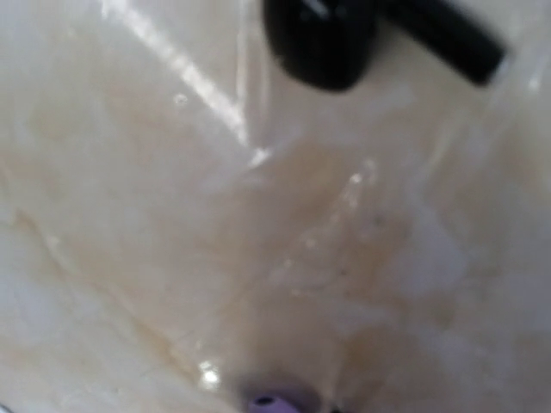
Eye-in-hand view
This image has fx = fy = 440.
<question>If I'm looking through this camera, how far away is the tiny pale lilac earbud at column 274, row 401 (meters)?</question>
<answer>The tiny pale lilac earbud at column 274, row 401 sits about 0.095 meters away.</answer>
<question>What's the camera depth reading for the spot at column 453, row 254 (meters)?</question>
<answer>Around 0.069 meters.</answer>
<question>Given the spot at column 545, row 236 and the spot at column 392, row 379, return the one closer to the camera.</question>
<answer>The spot at column 545, row 236 is the nearer one.</answer>
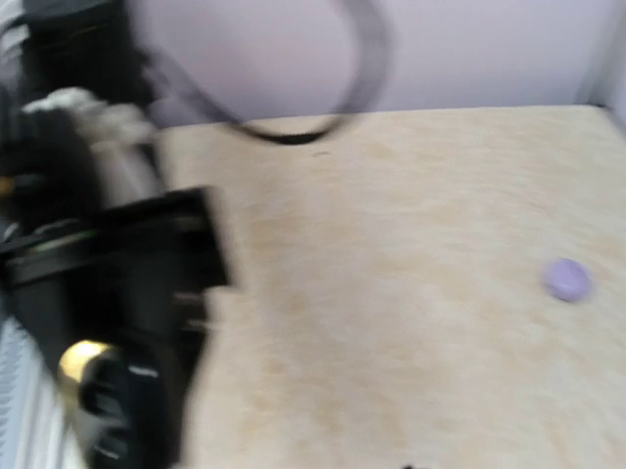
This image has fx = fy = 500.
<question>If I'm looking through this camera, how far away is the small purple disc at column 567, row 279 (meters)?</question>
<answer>The small purple disc at column 567, row 279 sits about 0.482 meters away.</answer>
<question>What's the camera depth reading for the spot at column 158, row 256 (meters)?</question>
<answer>Around 0.179 meters.</answer>
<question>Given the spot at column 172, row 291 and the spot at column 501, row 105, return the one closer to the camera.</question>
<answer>The spot at column 172, row 291 is the nearer one.</answer>
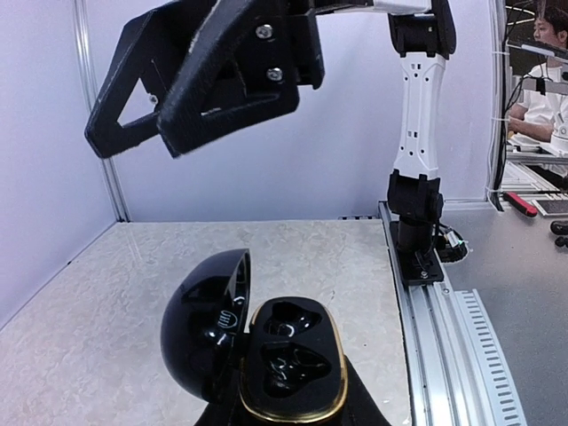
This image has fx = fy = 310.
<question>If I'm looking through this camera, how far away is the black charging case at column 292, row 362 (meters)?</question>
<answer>The black charging case at column 292, row 362 sits about 0.073 meters away.</answer>
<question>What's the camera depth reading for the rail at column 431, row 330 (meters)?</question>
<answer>Around 0.365 meters.</answer>
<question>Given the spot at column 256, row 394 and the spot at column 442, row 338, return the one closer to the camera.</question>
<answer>The spot at column 256, row 394 is the nearer one.</answer>
